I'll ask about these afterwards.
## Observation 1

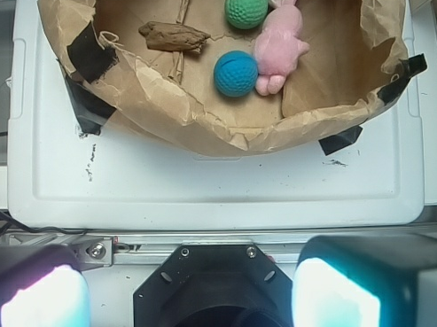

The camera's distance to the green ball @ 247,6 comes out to 0.27 meters.
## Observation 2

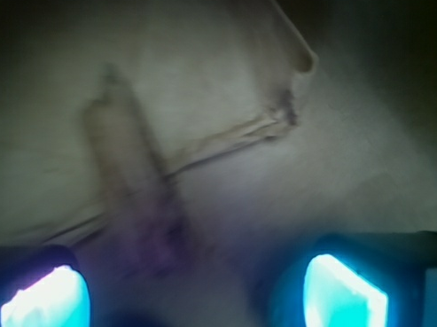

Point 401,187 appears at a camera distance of 0.10 meters.
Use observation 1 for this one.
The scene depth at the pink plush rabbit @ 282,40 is 0.26 meters.
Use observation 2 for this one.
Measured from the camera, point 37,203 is 0.09 meters away.
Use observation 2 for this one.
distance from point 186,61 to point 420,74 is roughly 0.08 meters
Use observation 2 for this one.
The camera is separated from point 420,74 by 0.10 meters.
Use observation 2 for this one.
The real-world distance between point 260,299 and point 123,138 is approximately 0.07 meters.
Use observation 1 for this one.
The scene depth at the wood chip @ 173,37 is 0.27 meters.
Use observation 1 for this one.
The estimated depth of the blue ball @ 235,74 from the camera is 0.26 meters.
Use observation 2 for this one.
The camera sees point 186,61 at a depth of 0.10 meters.
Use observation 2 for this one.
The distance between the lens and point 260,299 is 0.10 meters.
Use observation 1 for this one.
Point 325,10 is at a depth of 0.30 meters.
